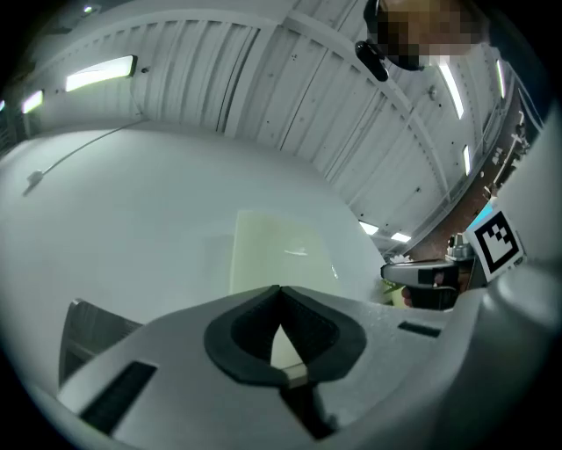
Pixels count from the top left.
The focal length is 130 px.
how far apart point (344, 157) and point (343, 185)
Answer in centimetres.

Just about 43.0 centimetres.

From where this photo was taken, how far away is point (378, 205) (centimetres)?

The depth is 225.5 centimetres.

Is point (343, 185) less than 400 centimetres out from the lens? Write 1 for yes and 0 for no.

1

